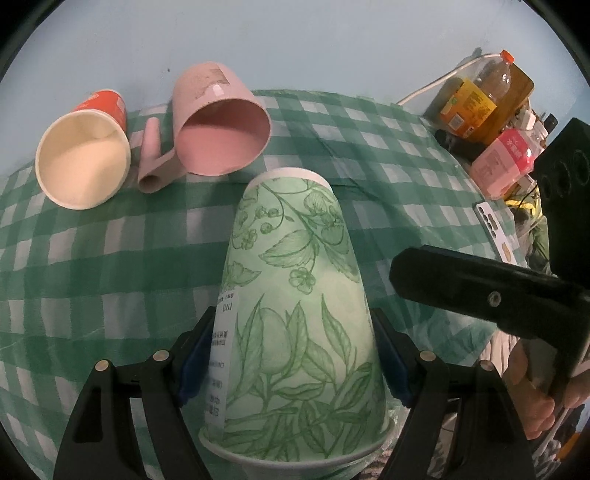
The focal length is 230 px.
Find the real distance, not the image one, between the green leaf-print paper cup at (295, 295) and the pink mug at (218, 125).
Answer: The real-world distance between the green leaf-print paper cup at (295, 295) and the pink mug at (218, 125) is approximately 17 cm.
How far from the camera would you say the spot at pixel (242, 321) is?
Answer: The spot at pixel (242, 321) lies at roughly 8 cm from the camera.
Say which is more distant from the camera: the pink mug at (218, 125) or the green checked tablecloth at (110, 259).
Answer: Looking at the pink mug at (218, 125) and the green checked tablecloth at (110, 259), the one further back is the pink mug.
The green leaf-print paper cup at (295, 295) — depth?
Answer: From the look of it, the green leaf-print paper cup at (295, 295) is 8 cm from the camera.
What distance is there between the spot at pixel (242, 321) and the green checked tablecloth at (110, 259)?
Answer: A string stretched from the spot at pixel (242, 321) to the green checked tablecloth at (110, 259) would measure 13 cm.
